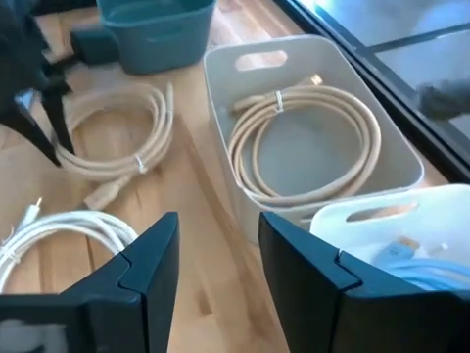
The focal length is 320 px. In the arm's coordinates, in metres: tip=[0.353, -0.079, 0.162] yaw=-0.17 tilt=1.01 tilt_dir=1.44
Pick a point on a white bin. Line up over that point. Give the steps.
White bin: at (414, 235)
Spot straight below the gripper: (223, 334)
Offset right in the picture ≈ 0.162 m
Offset up in the picture ≈ 0.068 m
Picture right, in the arm's axes = (cos(yaw), sin(yaw)) = (cos(-0.17), sin(-0.17)) = (0.986, -0.169)
Picture up, in the arm's axes = (-sin(yaw), cos(yaw)) = (0.169, 0.986)
Move = offset right * picture right + offset up * picture up = 0.162 * (0.986, -0.169) + 0.068 * (0.169, 0.986) = (0.171, 0.040) m
Target = tip + move = (0.353, -0.079) + (0.171, 0.040) = (0.524, -0.039) m
Length of the move = sqrt(0.171^2 + 0.040^2) = 0.176 m
Lined up already (within 0.02 m)? 0.176 >= 0.02, so no
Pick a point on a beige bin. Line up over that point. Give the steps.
Beige bin: at (314, 127)
Spot straight below the gripper: (223, 334)
Offset right in the picture ≈ 0.110 m
Offset up in the picture ≈ 0.205 m
Picture right, in the arm's axes = (cos(yaw), sin(yaw)) = (cos(-0.17), sin(-0.17)) = (0.986, -0.169)
Picture up, in the arm's axes = (-sin(yaw), cos(yaw)) = (0.169, 0.986)
Move = offset right * picture right + offset up * picture up = 0.110 * (0.986, -0.169) + 0.205 * (0.169, 0.986) = (0.143, 0.184) m
Target = tip + move = (0.353, -0.079) + (0.143, 0.184) = (0.496, 0.105) m
Length of the move = sqrt(0.143^2 + 0.184^2) = 0.233 m
Lined up already (within 0.02 m)? 0.233 >= 0.02, so no
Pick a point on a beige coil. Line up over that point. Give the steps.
Beige coil: at (124, 137)
Spot straight below the gripper: (223, 334)
Offset right in the picture ≈ -0.105 m
Offset up in the picture ≈ 0.208 m
Picture right, in the arm's axes = (cos(yaw), sin(yaw)) = (cos(-0.17), sin(-0.17)) = (0.986, -0.169)
Picture up, in the arm's axes = (-sin(yaw), cos(yaw)) = (0.169, 0.986)
Move = offset right * picture right + offset up * picture up = -0.105 * (0.986, -0.169) + 0.208 * (0.169, 0.986) = (-0.068, 0.223) m
Target = tip + move = (0.353, -0.079) + (-0.068, 0.223) = (0.285, 0.144) m
Length of the move = sqrt((-0.068)^2 + 0.223^2) = 0.233 m
Lined up already (within 0.02 m)? 0.233 >= 0.02, so no
